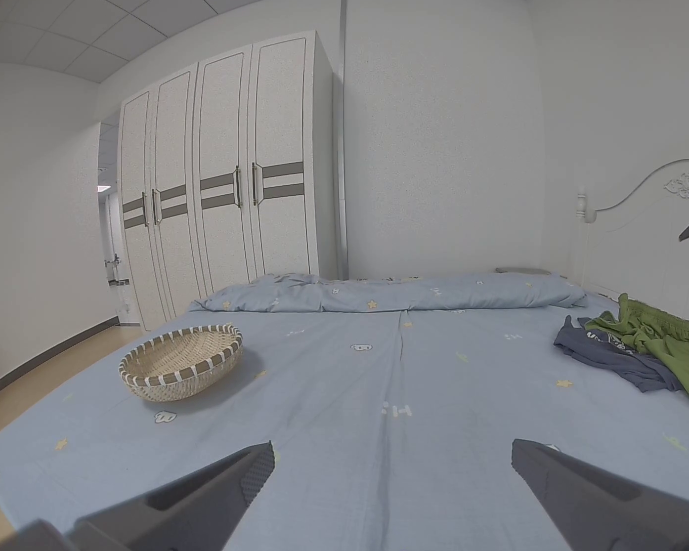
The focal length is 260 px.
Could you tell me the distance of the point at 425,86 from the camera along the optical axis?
1632 millimetres

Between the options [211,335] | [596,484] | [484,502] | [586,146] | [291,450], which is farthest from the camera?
[586,146]

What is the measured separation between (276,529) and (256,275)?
1469mm

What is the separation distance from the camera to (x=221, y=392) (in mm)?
439

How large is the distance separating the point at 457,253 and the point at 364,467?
180.0cm

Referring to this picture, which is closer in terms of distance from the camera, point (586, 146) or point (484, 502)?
point (484, 502)

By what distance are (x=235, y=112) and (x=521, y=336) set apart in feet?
5.96

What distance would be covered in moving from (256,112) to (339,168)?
0.68 meters

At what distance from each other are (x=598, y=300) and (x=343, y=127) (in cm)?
192.7

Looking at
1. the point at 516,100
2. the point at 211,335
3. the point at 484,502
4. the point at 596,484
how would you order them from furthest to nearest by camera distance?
the point at 516,100
the point at 211,335
the point at 484,502
the point at 596,484

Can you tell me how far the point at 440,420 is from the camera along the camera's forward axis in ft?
1.06

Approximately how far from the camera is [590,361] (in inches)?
14.82

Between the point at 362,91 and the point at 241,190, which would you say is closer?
the point at 241,190

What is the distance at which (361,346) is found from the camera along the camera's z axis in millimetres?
609

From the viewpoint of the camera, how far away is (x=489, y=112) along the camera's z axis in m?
1.57

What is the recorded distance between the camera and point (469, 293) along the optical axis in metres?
0.86

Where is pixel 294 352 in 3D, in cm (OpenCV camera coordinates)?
(-12.3, 18.0, 59.9)

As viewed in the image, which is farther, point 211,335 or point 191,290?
point 191,290

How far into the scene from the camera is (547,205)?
1.54m

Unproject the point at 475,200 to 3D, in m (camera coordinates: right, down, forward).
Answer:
(0.936, -0.584, 1.720)

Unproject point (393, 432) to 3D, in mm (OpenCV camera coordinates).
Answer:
(63, 220, 312)

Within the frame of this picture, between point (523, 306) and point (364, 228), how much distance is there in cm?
130.6

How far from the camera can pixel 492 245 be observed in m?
1.74
